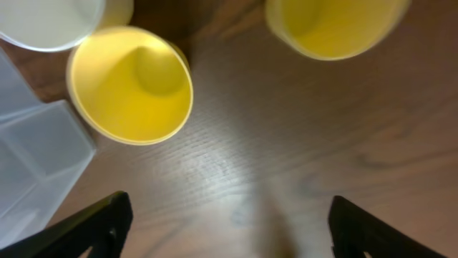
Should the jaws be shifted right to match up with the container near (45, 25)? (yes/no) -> No.
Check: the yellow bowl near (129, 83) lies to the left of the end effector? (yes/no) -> Yes.
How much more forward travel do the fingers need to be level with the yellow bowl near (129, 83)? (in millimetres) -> In the gripper's forward direction, the gap from the tips to the yellow bowl near (129, 83) measures 137 millimetres.
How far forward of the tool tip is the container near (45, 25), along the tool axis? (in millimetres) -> Along the tool axis, the container near (45, 25) sits beyond the tool tip by 84 millimetres.
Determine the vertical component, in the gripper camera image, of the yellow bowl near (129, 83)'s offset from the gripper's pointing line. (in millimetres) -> The gripper's vertical error to the yellow bowl near (129, 83), expressed in its own frame, is 20 millimetres up.
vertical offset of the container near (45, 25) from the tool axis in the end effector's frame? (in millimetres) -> The up/down move of the end effector in its own frame that lines it up with the container near (45, 25) is 70 millimetres up.
